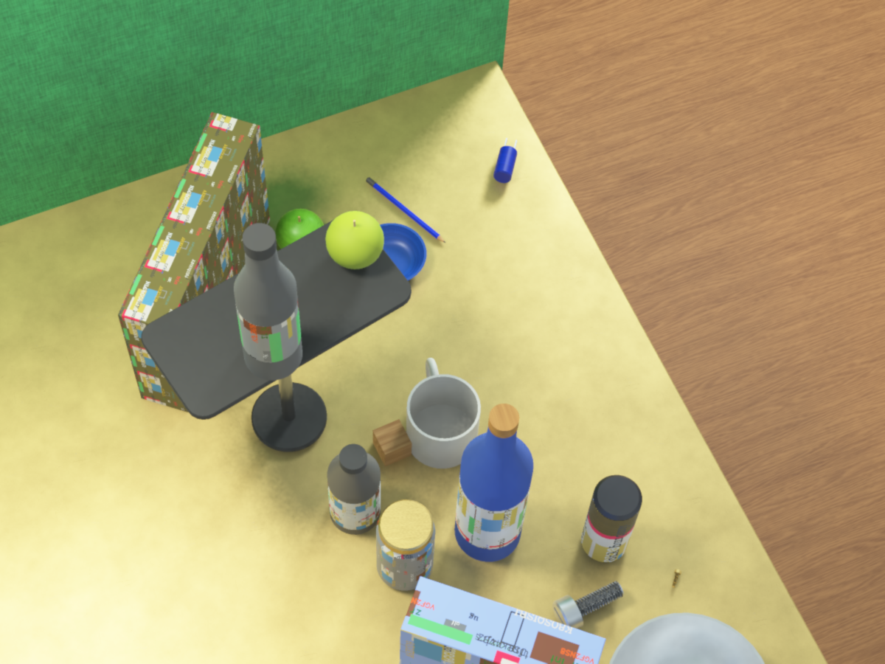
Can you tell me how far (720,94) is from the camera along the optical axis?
3412 millimetres

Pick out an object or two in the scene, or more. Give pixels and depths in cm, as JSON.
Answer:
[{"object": "box", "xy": [197, 238], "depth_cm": 188.9}, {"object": "bottle", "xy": [493, 488], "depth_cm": 176.9}]

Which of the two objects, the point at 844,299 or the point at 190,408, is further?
the point at 844,299

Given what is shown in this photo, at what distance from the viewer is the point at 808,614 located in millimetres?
2907

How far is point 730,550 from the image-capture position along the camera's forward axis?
6.417ft

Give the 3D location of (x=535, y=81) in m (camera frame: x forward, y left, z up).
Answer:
(3.412, -0.184, 0.497)

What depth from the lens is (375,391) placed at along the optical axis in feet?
6.684

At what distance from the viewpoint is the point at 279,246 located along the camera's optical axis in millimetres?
2095

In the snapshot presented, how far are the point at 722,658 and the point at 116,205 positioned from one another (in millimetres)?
920

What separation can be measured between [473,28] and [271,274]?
2.322ft

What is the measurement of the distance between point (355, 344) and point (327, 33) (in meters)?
0.376

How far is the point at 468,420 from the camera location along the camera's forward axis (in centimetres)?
201.9

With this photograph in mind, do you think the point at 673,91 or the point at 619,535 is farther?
the point at 673,91

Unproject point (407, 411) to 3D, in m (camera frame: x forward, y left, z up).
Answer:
(1.941, 0.040, -0.089)

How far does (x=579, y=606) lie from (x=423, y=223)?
0.532 m

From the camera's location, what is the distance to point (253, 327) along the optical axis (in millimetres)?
1659

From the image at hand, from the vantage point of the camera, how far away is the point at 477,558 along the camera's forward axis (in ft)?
6.358

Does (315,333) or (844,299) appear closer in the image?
(315,333)
